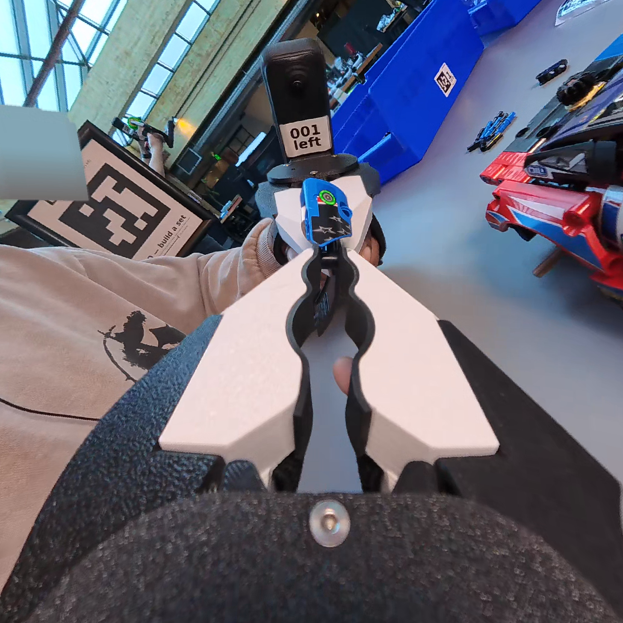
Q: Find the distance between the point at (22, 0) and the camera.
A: 4502 millimeters
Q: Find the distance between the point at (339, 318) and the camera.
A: 318 millimeters
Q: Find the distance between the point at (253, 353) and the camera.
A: 85 millimeters
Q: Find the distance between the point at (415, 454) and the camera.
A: 66 millimeters
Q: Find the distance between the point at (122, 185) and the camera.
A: 739 millimeters
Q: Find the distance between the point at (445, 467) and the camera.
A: 62 millimeters
